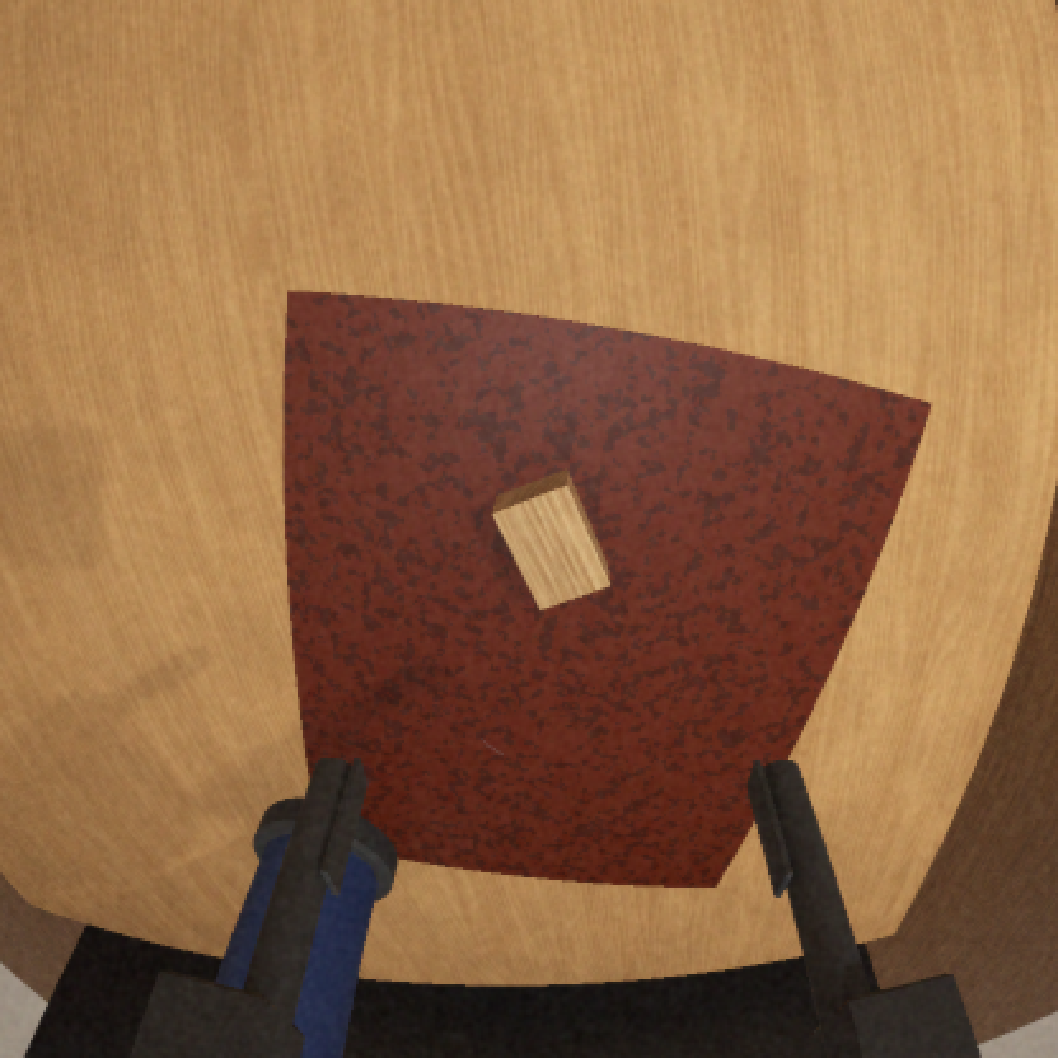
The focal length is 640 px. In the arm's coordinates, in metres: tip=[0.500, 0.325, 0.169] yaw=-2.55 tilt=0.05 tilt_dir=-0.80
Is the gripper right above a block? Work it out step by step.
Block: pixel (553, 540)
Spot straight below the gripper: (561, 537)
Gap right in the picture: about -0.003 m
Gap up in the picture: about -0.001 m
Picture right, in the arm's axes = (cos(yaw), sin(yaw)) = (cos(-2.55), sin(-2.55)) = (-0.830, -0.558)
Picture up, in the arm's axes = (-sin(yaw), cos(yaw)) = (0.558, -0.830)
Move = gap right * picture right + gap up * picture up = -0.003 * (-0.830, -0.558) + (-0.001) * (0.558, -0.830) = (0.002, 0.003) m
Goal = tip + move = (0.500, 0.325) + (0.002, 0.003) = (0.502, 0.328) m
Distance to move = sqrt(0.002^2 + 0.003^2) = 0.004 m
Lined up (within 0.02 m)? 0.004 < 0.02, so yes
